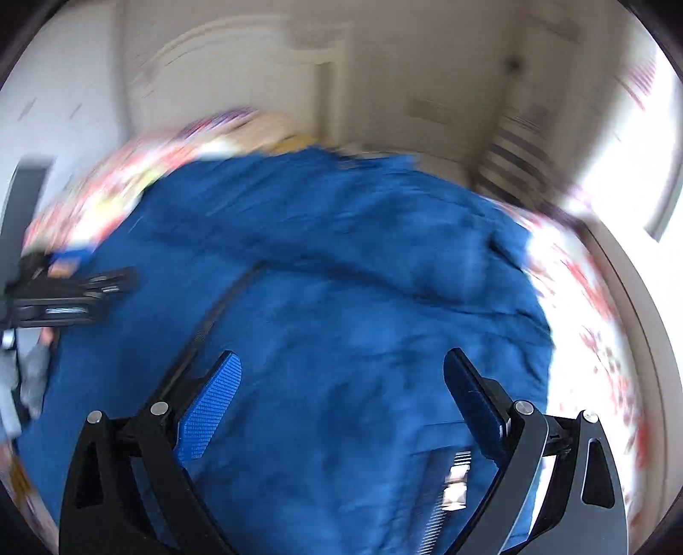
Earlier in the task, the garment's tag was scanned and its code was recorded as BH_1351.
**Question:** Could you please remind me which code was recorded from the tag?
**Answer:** The recorded code was BH_1351.

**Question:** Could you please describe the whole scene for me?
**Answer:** A bedroom is seen from a gripper's camera, with a large blue garment laid out over colourful patterned bedding. A pale headboard stands against the wall behind it, and bright light comes in from the right. Two black gripper fingers reach in at the bottom, and another dark gripper-like device is partly visible on the left.

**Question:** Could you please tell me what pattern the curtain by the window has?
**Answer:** The curtain has a pattern of dark and light stripes.

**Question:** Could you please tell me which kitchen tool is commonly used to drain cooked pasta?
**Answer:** A colander

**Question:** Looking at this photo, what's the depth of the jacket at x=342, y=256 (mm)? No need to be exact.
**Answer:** 209 millimetres.

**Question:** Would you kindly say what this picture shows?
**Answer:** It shows a blue garment spread out on a bed, with black gripper fingers in the foreground.

